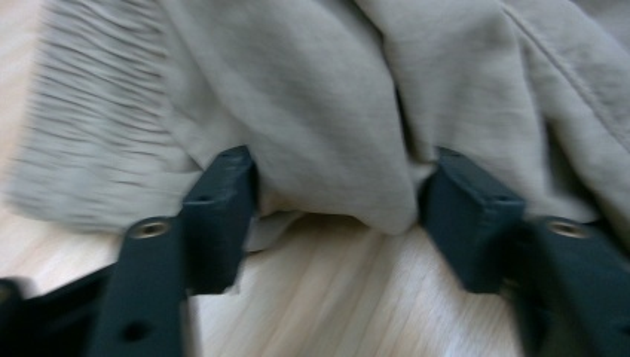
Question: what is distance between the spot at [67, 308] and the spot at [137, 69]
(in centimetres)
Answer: Approximately 9.5 cm.

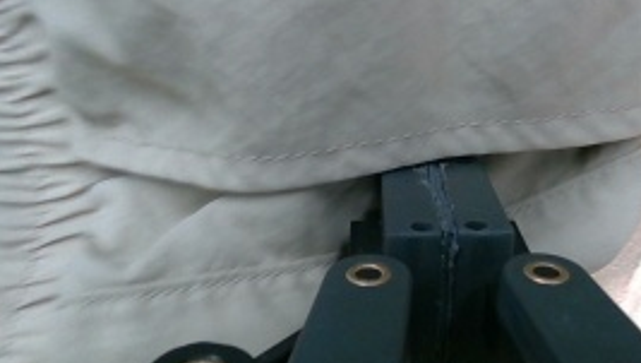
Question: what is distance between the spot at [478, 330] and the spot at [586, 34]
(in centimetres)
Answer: Approximately 6.2 cm.

